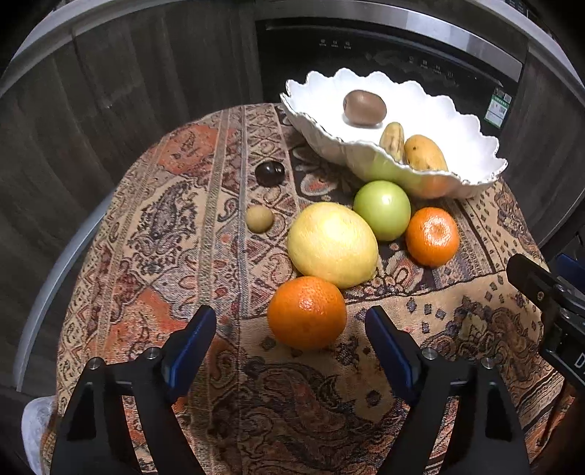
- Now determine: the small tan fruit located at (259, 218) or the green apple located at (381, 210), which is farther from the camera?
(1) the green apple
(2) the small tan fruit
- 2
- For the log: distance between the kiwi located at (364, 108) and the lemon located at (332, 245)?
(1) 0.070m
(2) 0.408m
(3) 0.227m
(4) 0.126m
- 3
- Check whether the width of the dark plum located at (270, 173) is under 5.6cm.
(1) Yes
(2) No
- 1
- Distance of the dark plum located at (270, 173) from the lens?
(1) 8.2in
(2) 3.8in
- 1
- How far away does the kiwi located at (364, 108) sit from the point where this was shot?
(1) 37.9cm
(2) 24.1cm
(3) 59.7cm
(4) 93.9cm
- 2
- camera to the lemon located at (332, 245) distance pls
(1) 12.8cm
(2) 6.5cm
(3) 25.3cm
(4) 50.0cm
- 1
